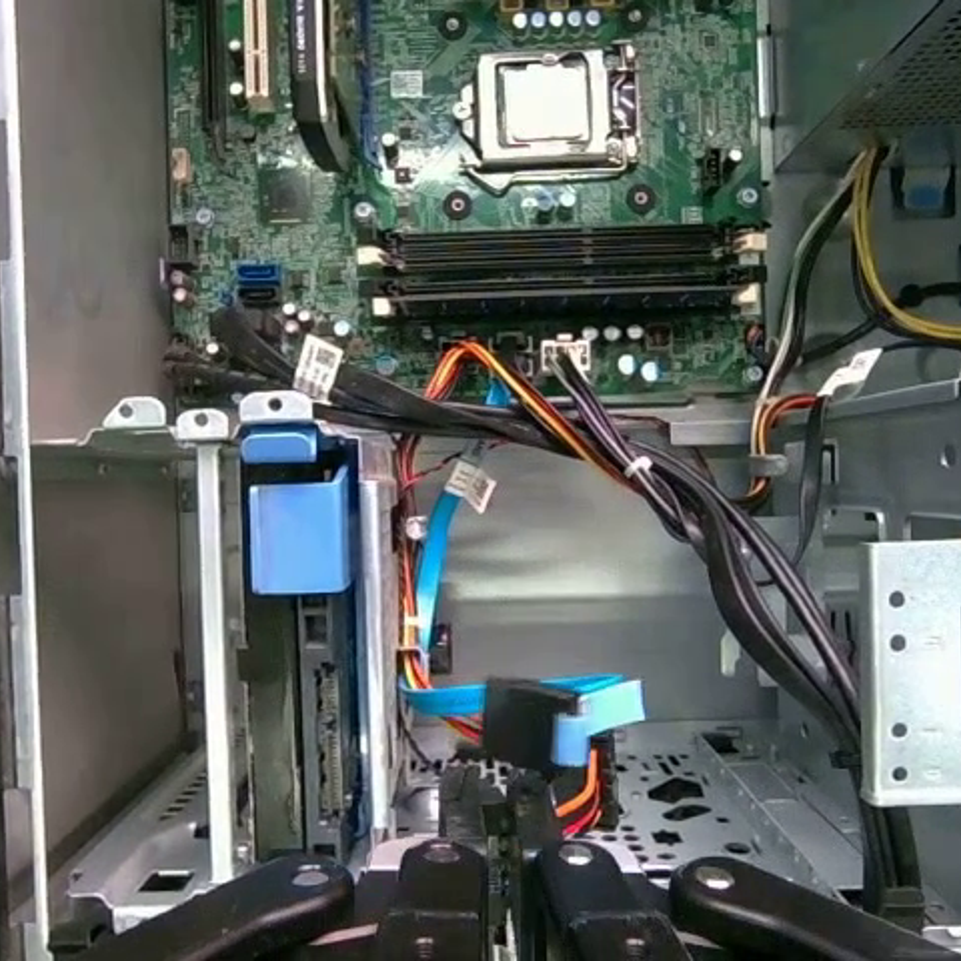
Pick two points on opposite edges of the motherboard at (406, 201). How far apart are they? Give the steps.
Actual span ≈ 24.4 cm
Edge pixels: (171, 201), (763, 201)
Apparent span = 763 − 171 = 592 px
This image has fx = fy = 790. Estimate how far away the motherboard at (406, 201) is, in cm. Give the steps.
Depth = focal length × actual span / apparent span = 790 × 24.4 / 592 = 32.6 cm
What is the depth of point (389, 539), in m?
0.236
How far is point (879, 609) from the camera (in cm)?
17.9
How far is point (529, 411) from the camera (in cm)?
27.8
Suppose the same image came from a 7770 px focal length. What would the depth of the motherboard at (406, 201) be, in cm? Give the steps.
Depth = focal length × actual span / apparent span = 7770 × 24.4 / 592 = 320.2 cm
